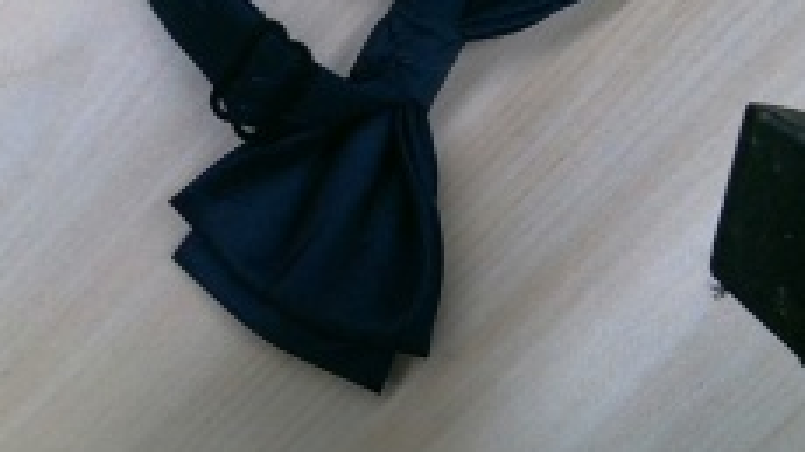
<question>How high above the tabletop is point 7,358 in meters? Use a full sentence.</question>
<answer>Point 7,358 is 0.000 m above the tabletop.</answer>
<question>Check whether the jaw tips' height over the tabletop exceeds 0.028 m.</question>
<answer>Yep</answer>
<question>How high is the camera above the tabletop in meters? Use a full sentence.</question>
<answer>The lens's height over the tabletop is 0.158 m.</answer>
